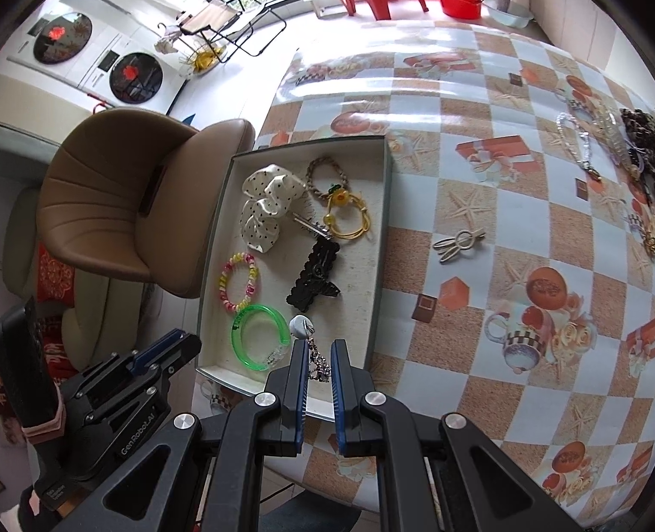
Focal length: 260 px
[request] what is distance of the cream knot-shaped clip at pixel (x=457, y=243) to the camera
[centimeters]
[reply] 23.2
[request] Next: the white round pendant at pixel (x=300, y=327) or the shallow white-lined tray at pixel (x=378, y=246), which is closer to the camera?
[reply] white round pendant
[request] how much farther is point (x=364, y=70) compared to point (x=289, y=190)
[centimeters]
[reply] 4.1
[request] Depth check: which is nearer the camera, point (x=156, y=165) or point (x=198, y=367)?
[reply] point (x=198, y=367)
